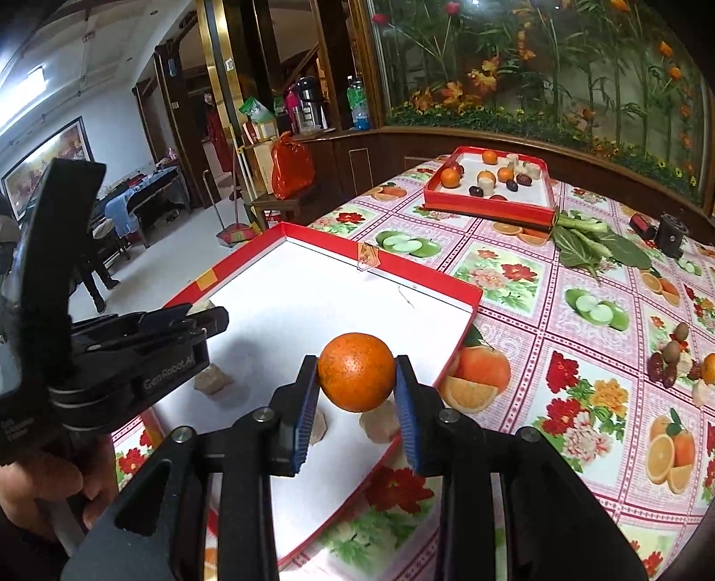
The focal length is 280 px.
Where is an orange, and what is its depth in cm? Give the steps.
Pixel: (356, 366)
Edges: (317, 372), (395, 372)
Span in pixels = 395 - 317 = 78 px
Real span ~ 3.0 cm
Depth = focal length * real span / span in pixels = 280 * 3.0 / 78 = 10.8 cm
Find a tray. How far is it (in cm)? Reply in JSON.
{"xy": [530, 206], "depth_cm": 29.9}
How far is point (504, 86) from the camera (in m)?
0.791
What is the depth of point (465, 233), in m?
0.333
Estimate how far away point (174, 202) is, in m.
3.208
